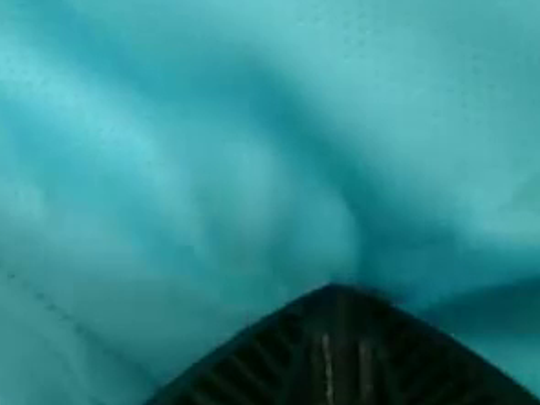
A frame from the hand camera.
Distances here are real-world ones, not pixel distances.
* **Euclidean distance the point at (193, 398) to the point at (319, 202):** 3.4 centimeters
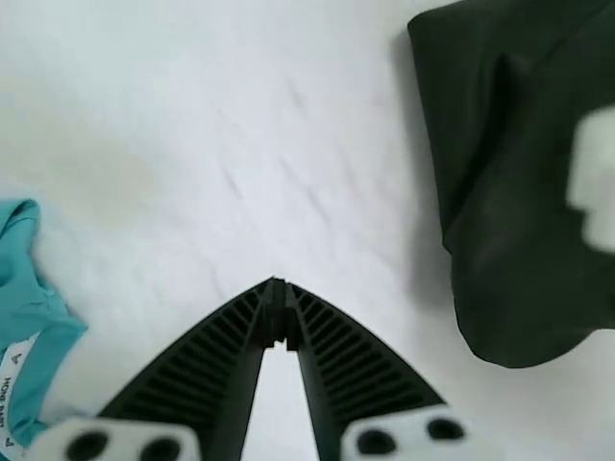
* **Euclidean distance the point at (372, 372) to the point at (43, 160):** 17.1 centimeters
